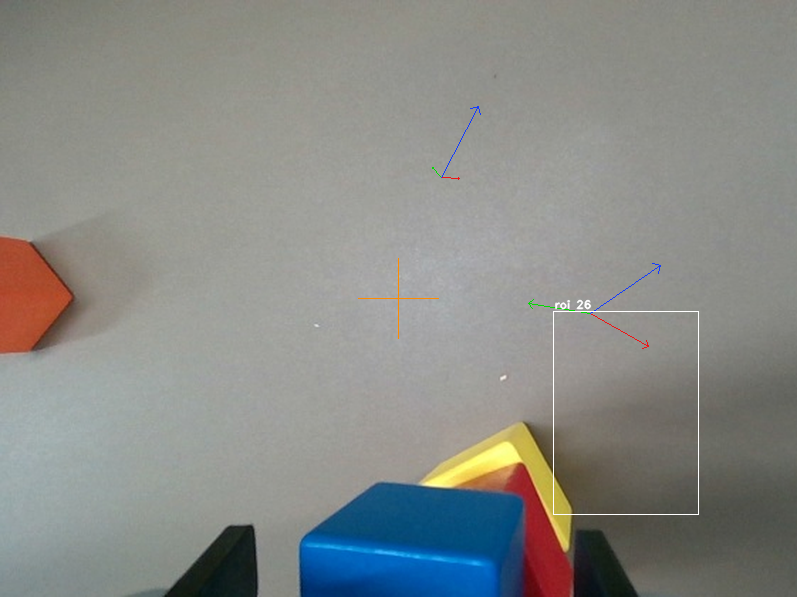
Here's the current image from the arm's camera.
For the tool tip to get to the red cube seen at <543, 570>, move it 0.037 metres to the right, 0.012 metres down and 0.006 metres forward.
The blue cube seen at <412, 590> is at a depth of 0.127 metres.
